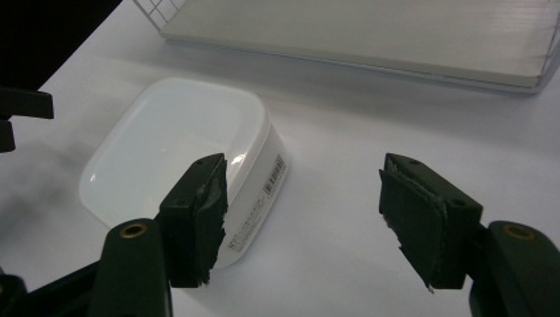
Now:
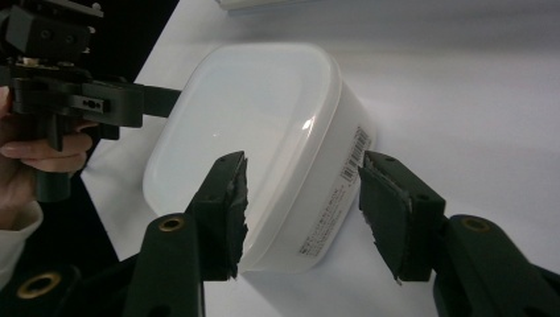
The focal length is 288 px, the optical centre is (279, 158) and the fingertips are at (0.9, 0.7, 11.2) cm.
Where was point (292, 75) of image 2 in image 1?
[234, 112]
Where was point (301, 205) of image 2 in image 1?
[233, 208]
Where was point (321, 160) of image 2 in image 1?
[251, 176]
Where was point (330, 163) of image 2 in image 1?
[257, 179]
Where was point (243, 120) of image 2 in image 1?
[189, 141]
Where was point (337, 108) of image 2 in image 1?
[266, 140]
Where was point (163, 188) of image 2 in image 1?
[102, 192]
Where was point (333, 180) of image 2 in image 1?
[257, 192]
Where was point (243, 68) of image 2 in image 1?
[190, 99]
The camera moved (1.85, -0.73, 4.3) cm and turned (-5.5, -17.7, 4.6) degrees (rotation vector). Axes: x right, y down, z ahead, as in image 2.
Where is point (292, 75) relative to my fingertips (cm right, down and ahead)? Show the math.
In image 1: (234, 112)
Lens distortion: small
Corrected for the turn = (234, 112) rotated by (5.5, 17.7, -4.6) degrees = (319, 83)
Shift in x = 319 - 292 = 27 px
Pixels from centre = 319 - 279 = 40 px
Depth = (focal length * move right - pixels from centre * move ahead) / shift = (288 * 1.85 - 40 * 4.3) / 27 = (532.8 - 172) / 27 = 360.8 / 27 = 13.4 cm
Right of the camera = (x - centre x) * depth / focal length = (292 - 279) * 13.4 / 288 = 0.6 cm
Down from the camera = (y - centre y) * depth / focal length = (75 - 158) * 13.4 / 288 = -3.9 cm
Offset = (right, down, depth) - fingertips = (0.6, -3.9, 13.4) - (0.9, 0.7, 11.2) = (-0.3, -4.6, 2.2) cm
Would closing now pinch that exact spot? no
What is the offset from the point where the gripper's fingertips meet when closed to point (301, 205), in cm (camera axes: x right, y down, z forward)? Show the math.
In image 1: (233, 208)
Lens distortion: small
Corrected for the turn = (233, 208) rotated by (5.5, 17.7, -4.6) degrees = (326, 180)
Shift in x = 326 - 301 = 25 px
Pixels from centre = 326 - 279 = 47 px
Depth = (focal length * move right - pixels from centre * move ahead) / shift = (288 * 1.85 - 47 * 4.3) / 25 = (532.8 - 202.1) / 25 = 330.7 / 25 = 13.2 cm
Right of the camera = (x - centre x) * depth / focal length = (301 - 279) * 13.2 / 288 = 1.0 cm
Down from the camera = (y - centre y) * depth / focal length = (205 - 158) * 13.2 / 288 = 2.2 cm
Offset = (right, down, depth) - fingertips = (1.0, 2.2, 13.2) - (0.9, 0.7, 11.2) = (0.1, 1.5, 2.0) cm
Would closing now pinch that exact spot? no
